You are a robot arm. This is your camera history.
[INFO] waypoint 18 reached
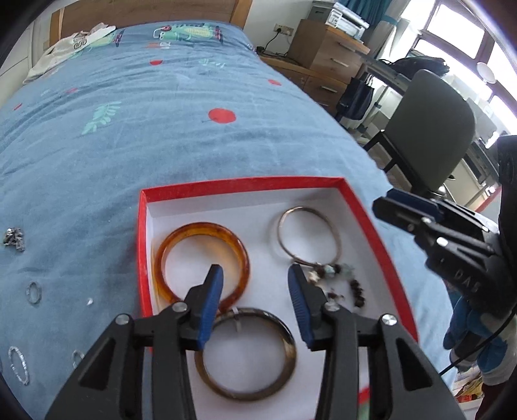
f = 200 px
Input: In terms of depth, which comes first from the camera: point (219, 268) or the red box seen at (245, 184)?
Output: Point (219, 268).
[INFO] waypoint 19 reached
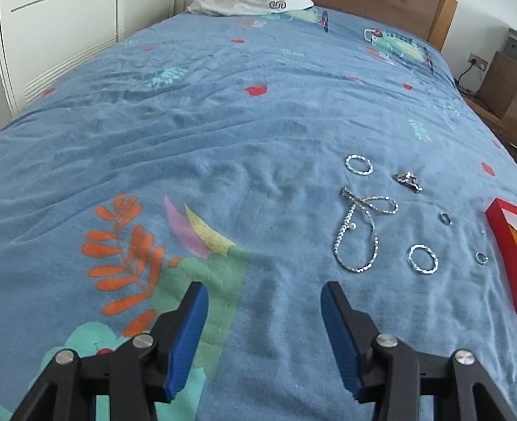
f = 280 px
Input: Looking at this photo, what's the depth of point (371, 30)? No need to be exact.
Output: 1086 millimetres.
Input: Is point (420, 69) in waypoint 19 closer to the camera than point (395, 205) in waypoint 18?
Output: Nope.
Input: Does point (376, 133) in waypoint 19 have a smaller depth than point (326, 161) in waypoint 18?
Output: Nope.
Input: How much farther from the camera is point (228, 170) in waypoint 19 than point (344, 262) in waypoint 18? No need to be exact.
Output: 135 millimetres.
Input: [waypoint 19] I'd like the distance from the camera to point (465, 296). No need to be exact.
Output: 244 millimetres.
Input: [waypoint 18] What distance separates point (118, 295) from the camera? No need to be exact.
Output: 112 millimetres.
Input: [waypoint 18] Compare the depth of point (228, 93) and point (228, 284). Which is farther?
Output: Point (228, 93).
